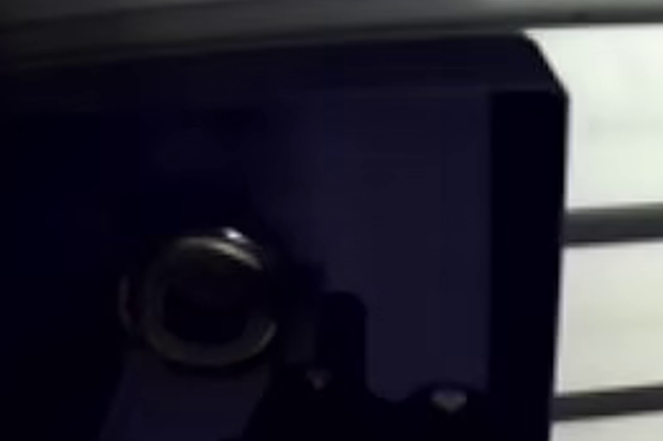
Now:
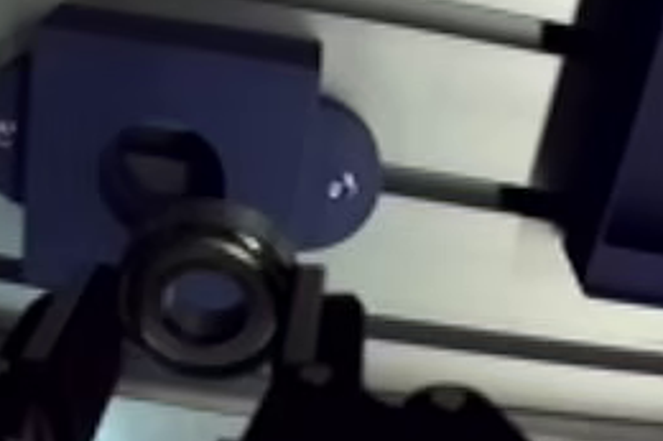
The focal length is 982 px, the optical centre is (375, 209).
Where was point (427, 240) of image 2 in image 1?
out of view
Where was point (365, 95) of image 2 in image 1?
out of view
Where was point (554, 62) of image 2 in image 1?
out of view
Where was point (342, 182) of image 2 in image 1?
out of view
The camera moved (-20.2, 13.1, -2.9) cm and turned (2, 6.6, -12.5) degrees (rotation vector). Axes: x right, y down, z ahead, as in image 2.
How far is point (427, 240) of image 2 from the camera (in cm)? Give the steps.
Match in image 1: out of view, so can't triangulate
Depth ≈ 29.1 cm
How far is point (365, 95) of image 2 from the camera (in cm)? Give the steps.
Match in image 1: out of view, so can't triangulate
Depth ≈ 27.2 cm
